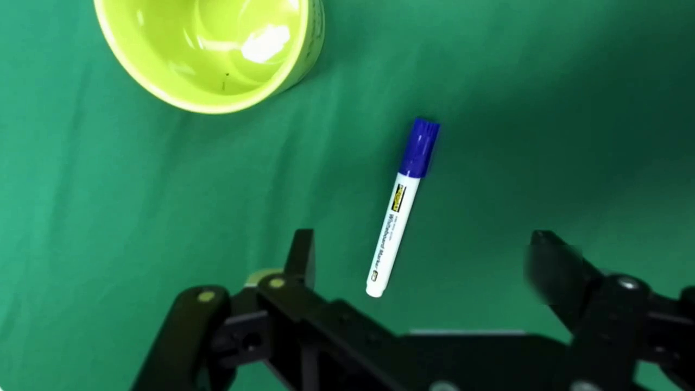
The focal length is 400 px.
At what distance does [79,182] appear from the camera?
0.285 m

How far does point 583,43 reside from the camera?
0.243 m

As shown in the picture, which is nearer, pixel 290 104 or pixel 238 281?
pixel 290 104

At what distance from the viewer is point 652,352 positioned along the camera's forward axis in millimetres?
114

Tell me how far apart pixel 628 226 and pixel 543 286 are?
0.593ft

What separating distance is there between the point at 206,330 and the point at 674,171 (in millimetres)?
309

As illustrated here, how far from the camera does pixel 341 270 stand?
0.299 metres

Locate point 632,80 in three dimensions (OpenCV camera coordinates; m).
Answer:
(0.176, -0.073, 0.249)

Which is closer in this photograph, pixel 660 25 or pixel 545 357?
pixel 545 357

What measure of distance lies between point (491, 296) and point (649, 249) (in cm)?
11.5

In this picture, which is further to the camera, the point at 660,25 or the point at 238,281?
the point at 238,281

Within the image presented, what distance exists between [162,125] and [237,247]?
0.327 feet

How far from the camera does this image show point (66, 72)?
260 millimetres

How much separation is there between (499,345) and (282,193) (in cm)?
21.0

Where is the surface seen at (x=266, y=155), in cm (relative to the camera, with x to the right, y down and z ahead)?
(-5.7, -2.9, 27.4)

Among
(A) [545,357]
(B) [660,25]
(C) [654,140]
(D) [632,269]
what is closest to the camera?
(A) [545,357]

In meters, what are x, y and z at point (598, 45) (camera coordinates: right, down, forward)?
(0.152, -0.093, 0.244)

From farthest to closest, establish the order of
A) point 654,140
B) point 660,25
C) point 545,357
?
point 654,140, point 660,25, point 545,357

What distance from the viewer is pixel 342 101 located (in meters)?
0.260

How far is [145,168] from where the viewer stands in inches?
11.02

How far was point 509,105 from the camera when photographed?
0.257 m

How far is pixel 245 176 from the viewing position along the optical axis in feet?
0.917

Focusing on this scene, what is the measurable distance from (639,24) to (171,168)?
1.025 feet
